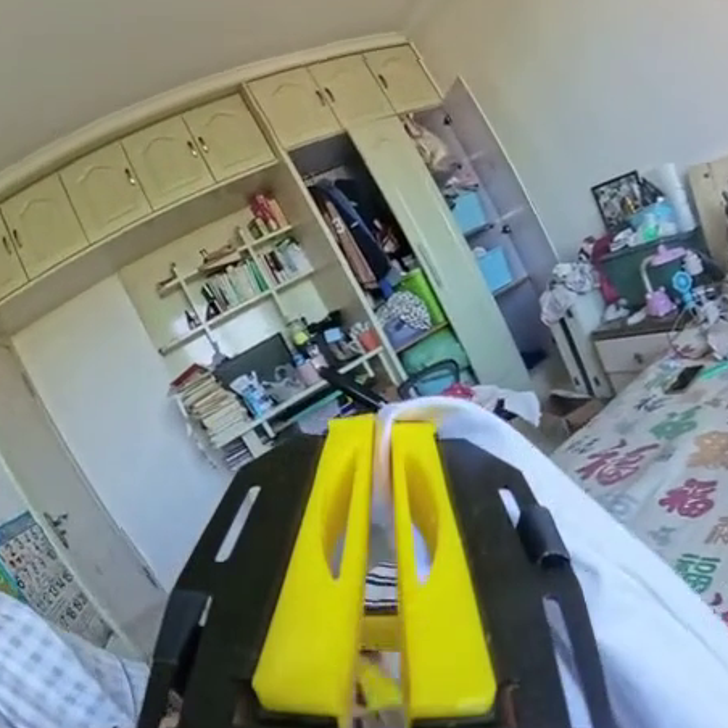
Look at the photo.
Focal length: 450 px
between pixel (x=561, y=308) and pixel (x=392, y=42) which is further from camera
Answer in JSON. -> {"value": "pixel (x=392, y=42)"}
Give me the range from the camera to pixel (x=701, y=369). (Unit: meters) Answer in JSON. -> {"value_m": 1.21}
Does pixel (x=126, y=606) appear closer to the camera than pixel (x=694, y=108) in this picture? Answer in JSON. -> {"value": false}
